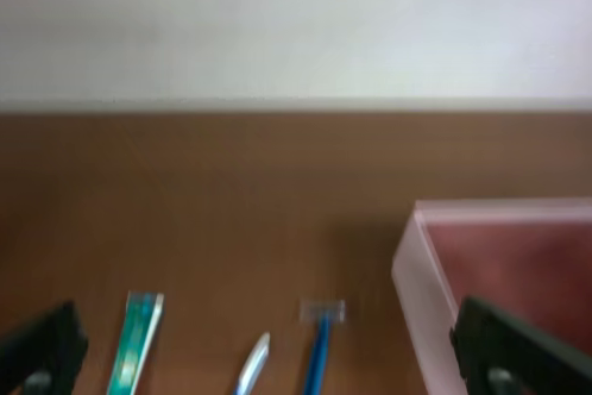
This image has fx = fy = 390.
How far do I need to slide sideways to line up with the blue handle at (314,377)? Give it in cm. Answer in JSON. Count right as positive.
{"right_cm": 3.6}
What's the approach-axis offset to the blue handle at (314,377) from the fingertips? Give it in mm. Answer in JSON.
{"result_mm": 146}
